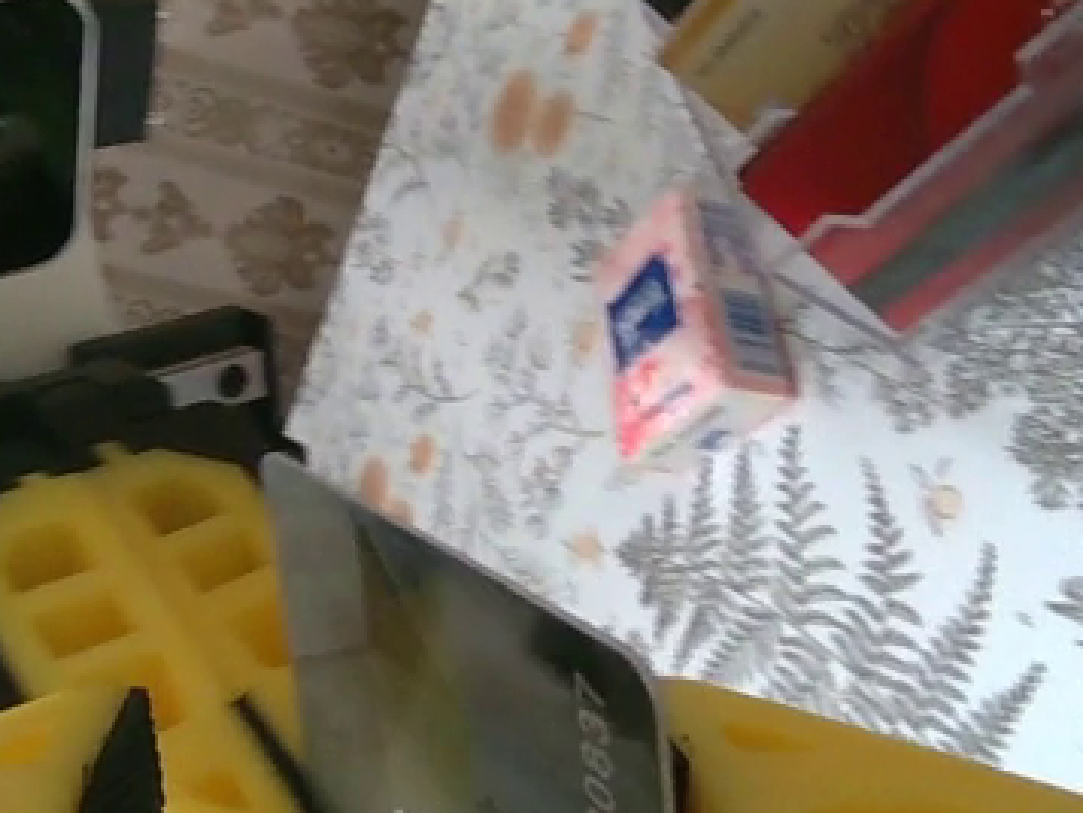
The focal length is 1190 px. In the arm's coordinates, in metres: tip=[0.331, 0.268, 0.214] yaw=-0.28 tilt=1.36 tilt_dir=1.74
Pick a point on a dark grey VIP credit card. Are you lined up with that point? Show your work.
Dark grey VIP credit card: at (495, 756)
Spot straight below the gripper: right of the picture
Offset right in the picture ≈ 0.013 m, after correcting for the viewing angle (in raw pixels, the point is left of the landing spot)
Offset up in the picture ≈ -0.006 m
Picture right, in the arm's axes = (cos(yaw), sin(yaw)) = (cos(-0.28), sin(-0.28)) = (0.961, -0.276)
Picture up, in the arm's axes = (-sin(yaw), cos(yaw)) = (0.276, 0.961)
Move = offset right × picture right + offset up × picture up = 0.013 × (0.961, -0.276) + (-0.006) × (0.276, 0.961) = (0.011, -0.009) m
New position = tip + move = (0.331, 0.268) + (0.011, -0.009) = (0.342, 0.259) m
Distance to move = √(0.011² + (-0.009)²) = 0.014 m
Lined up (within 0.02 m)? 0.014 < 0.02, so yes
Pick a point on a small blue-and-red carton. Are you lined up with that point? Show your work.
Small blue-and-red carton: at (690, 313)
Spot straight below the gripper: right of the picture
Offset right in the picture ≈ -0.127 m
Offset up in the picture ≈ 0.171 m
Picture right, in the arm's axes = (cos(yaw), sin(yaw)) = (cos(-0.28), sin(-0.28)) = (0.961, -0.276)
Picture up, in the arm's axes = (-sin(yaw), cos(yaw)) = (0.276, 0.961)
Move = offset right × picture right + offset up × picture up = -0.127 × (0.961, -0.276) + 0.171 × (0.276, 0.961) = (-0.075, 0.199) m
New position = tip + move = (0.331, 0.268) + (-0.075, 0.199) = (0.256, 0.467) m
Distance to move = √((-0.075)² + 0.199²) = 0.213 m
Lined up (within 0.02 m)? 0.213 ≥ 0.02, so no
